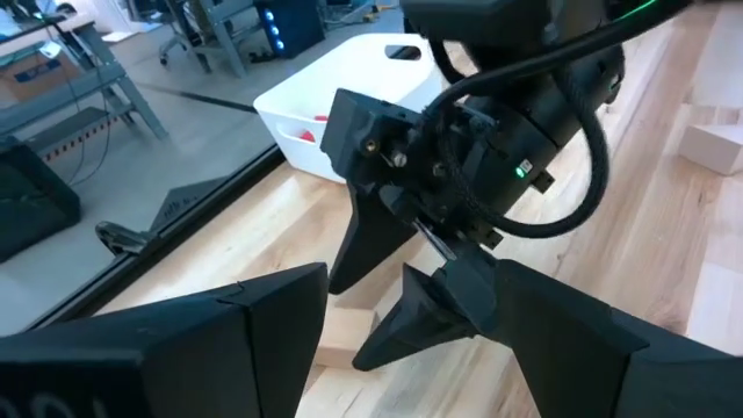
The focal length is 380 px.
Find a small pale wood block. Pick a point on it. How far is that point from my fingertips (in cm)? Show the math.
Where the fingertips would meet: pixel (410, 279), depth ≈ 11.0 cm
Small pale wood block: pixel (711, 146), depth ≈ 29.7 cm
Ahead = object depth - fingertip depth = 29.7 - 11.0 = 18.7 cm
Right of the fingertips ≈ 25.8 cm
Down from the fingertips ≈ -7.2 cm
Straight-line distance = √(ahead² + right² + down²) = √(18.7² + 25.8² + (-7.2)²) = 32.7 cm
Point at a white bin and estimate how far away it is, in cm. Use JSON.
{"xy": [356, 69], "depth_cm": 50.7}
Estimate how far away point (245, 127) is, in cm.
260.3
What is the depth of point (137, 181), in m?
2.407
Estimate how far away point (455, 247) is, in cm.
16.6
